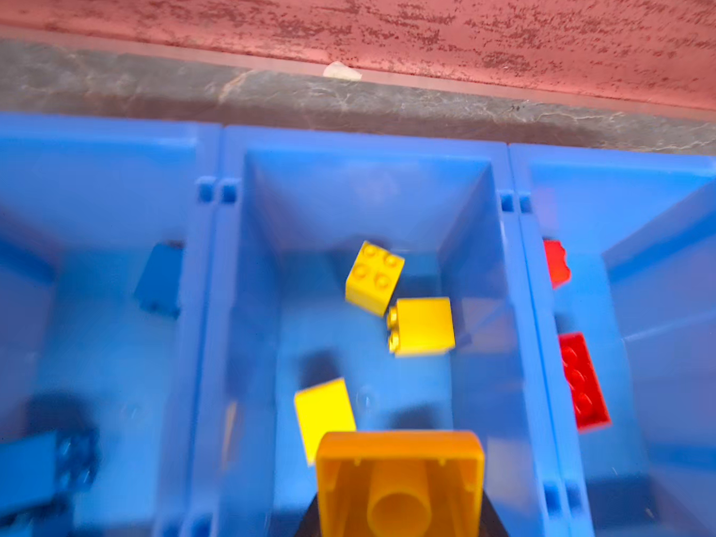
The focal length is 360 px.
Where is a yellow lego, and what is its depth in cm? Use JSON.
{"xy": [399, 483], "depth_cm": 7.1}
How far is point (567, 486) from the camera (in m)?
0.157
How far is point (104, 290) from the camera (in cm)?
25.3
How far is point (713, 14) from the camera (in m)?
0.324
